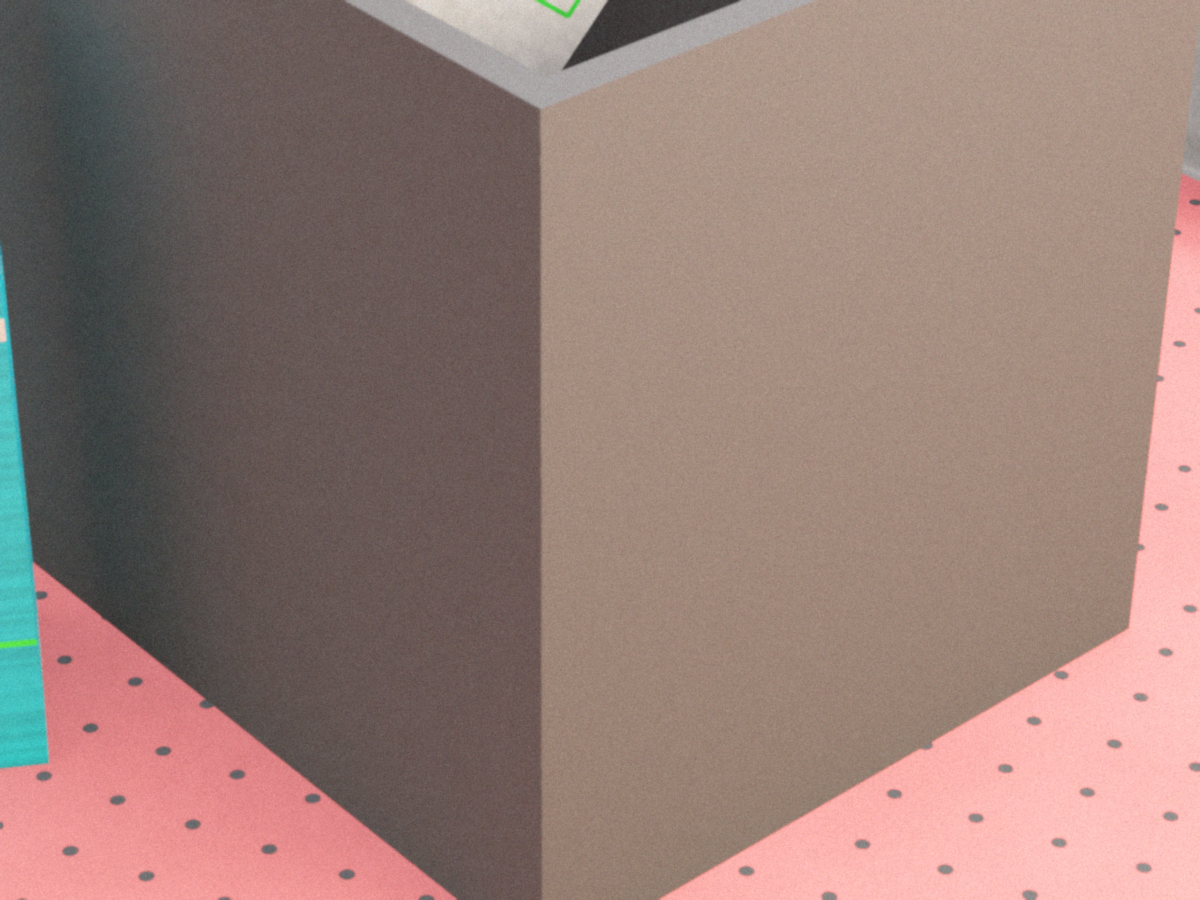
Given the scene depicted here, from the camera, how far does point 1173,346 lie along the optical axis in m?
1.010

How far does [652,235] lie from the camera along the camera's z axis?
2.295 feet

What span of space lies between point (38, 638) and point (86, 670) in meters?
0.022

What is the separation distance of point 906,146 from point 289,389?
14.9 cm

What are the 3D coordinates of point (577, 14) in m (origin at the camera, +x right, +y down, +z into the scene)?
(-0.005, -0.102, 0.805)

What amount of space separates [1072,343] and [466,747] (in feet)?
0.577

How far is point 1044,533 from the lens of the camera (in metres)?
0.846

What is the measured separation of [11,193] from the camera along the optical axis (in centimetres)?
84.6

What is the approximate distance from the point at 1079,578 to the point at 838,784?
0.284 feet

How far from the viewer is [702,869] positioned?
80.9 cm

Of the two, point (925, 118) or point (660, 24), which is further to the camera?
point (660, 24)

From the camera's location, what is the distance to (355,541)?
77.7 cm

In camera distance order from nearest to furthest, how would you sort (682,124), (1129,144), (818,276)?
(682,124) < (818,276) < (1129,144)

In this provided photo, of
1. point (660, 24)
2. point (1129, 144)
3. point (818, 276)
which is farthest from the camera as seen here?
point (660, 24)

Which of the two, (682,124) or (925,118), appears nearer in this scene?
(682,124)

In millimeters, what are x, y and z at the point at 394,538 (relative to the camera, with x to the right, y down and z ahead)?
(-46, 20, 764)

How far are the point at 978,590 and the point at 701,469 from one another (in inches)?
4.77

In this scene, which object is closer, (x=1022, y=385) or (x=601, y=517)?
(x=601, y=517)

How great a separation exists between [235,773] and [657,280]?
203 mm

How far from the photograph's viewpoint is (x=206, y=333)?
2.610ft

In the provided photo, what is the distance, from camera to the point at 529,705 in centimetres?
74.5

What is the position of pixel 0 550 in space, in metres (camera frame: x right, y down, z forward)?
(-0.141, 0.024, 0.805)

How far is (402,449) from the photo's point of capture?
0.747m
